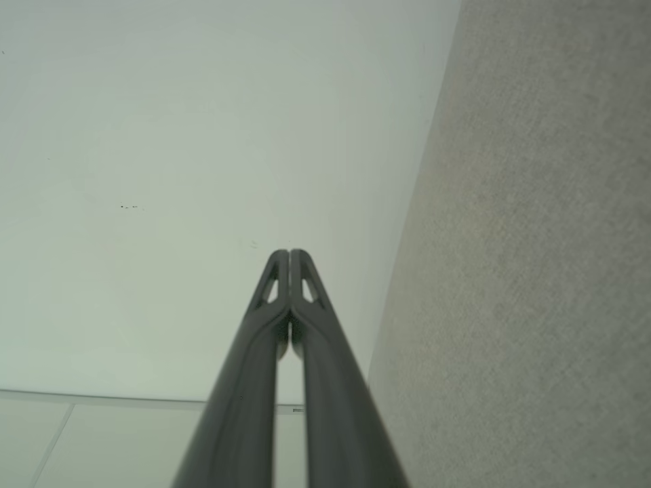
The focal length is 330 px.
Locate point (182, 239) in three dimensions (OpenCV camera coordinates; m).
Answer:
(-0.302, -0.010, 0.671)

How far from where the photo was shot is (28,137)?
1.700 ft

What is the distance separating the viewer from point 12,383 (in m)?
0.802

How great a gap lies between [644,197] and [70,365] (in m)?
1.075

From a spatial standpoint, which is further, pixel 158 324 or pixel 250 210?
pixel 158 324

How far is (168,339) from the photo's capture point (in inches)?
30.56

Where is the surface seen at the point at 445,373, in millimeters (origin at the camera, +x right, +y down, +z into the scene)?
(103, 112, 298)

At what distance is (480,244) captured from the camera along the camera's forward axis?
0.243 m

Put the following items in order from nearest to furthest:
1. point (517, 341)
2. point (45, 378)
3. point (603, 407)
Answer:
point (603, 407), point (517, 341), point (45, 378)

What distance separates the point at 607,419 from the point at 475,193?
0.152 m

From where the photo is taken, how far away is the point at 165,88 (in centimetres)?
50.1

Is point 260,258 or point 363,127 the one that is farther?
point 260,258

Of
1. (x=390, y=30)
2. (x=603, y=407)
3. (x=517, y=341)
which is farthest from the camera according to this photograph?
(x=390, y=30)

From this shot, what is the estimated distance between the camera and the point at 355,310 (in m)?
0.840

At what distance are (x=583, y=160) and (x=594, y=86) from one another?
0.033m

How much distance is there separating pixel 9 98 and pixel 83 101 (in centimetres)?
12.7

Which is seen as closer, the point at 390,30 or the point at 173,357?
the point at 390,30

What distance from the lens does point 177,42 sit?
0.465 m

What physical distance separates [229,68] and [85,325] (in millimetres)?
682

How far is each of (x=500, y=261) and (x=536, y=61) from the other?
11.6 centimetres

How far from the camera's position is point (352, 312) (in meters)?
0.840

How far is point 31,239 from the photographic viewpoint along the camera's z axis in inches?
24.22

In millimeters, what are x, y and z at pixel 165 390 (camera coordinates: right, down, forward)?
(-419, 386, 826)
